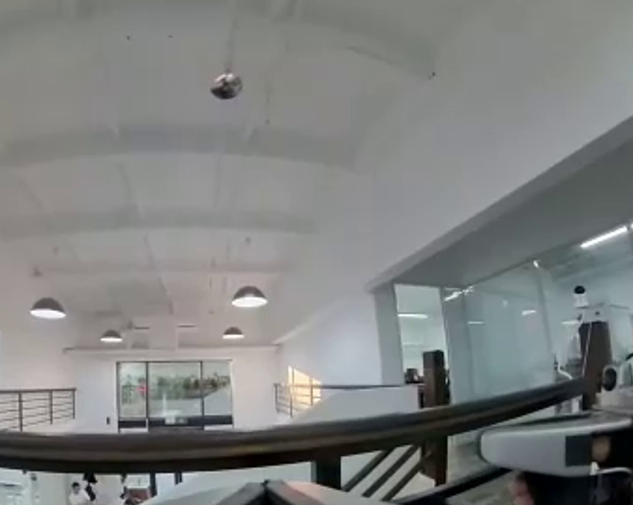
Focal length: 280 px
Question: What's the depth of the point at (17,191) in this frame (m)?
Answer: 2.60 m

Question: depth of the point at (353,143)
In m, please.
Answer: 3.55 m

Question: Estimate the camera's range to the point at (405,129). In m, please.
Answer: 2.79 m

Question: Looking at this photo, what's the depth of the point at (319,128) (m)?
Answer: 3.29 m

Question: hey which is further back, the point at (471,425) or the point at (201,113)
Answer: the point at (201,113)

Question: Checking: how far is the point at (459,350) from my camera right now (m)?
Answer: 3.92 m

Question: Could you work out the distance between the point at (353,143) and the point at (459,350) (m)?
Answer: 3.17 m

